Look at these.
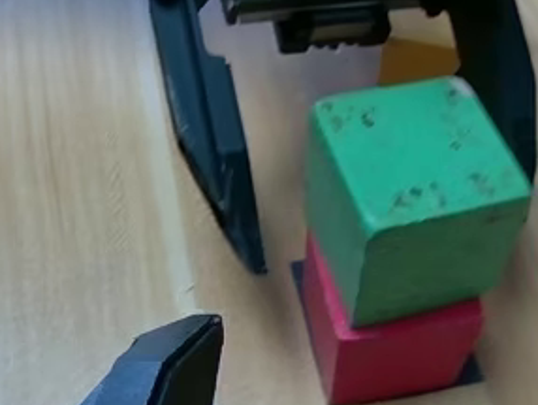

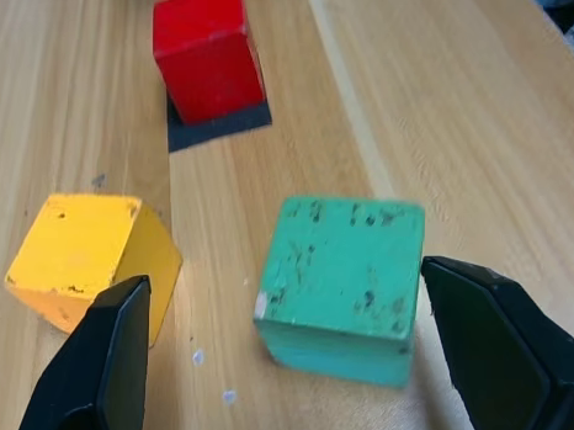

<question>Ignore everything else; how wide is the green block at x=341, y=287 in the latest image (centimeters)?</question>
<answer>A grasp on the green block at x=341, y=287 in the latest image requires a jaw opening of about 3.9 centimetres.</answer>
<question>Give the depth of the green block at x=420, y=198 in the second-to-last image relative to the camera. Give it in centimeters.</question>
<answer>The depth of the green block at x=420, y=198 in the second-to-last image is 16.1 centimetres.</answer>
